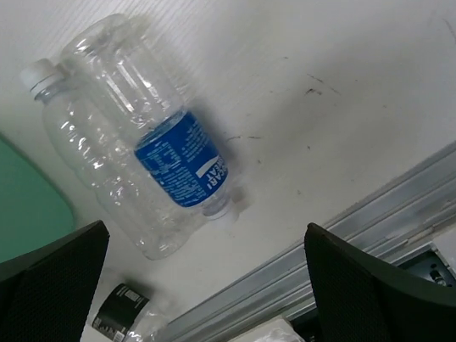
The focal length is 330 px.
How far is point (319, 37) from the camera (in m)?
0.281
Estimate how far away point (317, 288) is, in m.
0.132
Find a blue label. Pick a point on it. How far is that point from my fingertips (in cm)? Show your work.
Where the fingertips would meet: at (204, 227), depth ~ 14.9 cm
Blue label: at (178, 153), depth ~ 27.6 cm
Ahead = object depth - fingertip depth = 27.6 - 14.9 = 12.7 cm
Right of the fingertips ~ -2.7 cm
Down from the fingertips ~ -4.7 cm
Straight-line distance = sqrt(ahead**2 + right**2 + down**2) = sqrt(12.7**2 + (-2.7)**2 + (-4.7)**2) = 13.8 cm
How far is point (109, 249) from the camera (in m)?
0.410
